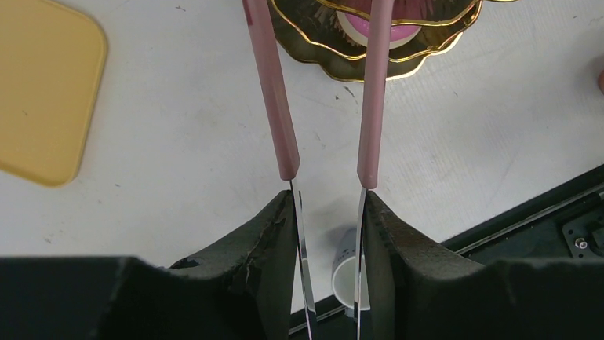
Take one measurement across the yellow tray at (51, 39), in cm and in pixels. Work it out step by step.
True size ≈ 22.3 cm
Edges: (51, 1), (51, 186)
Size in the image = 186 - 1 = 185 px
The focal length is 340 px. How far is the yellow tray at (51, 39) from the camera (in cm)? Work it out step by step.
Depth = focal length × true size / size in the image = 340 × 22.3 / 185 = 41.0 cm
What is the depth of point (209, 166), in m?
0.42
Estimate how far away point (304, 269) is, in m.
0.46
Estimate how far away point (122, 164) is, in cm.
42.7
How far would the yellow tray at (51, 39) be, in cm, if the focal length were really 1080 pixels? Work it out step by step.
Depth = focal length × true size / size in the image = 1080 × 22.3 / 185 = 130.2 cm
